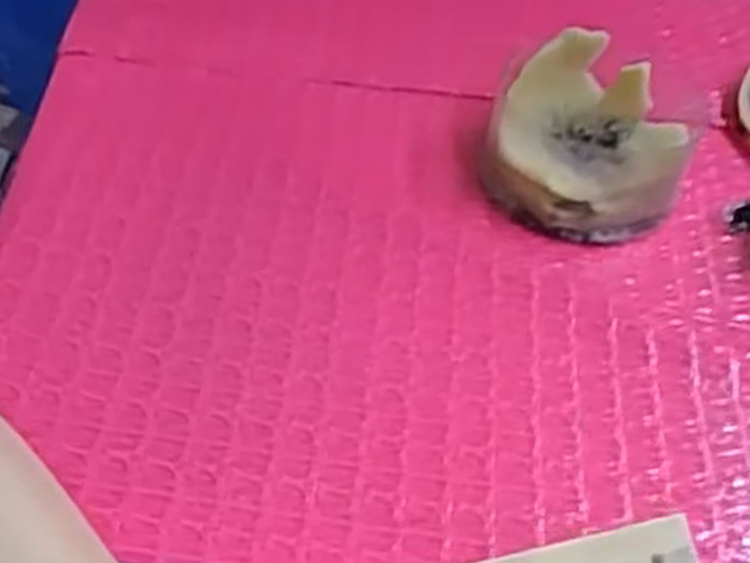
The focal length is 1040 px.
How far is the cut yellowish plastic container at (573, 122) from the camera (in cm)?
48.7
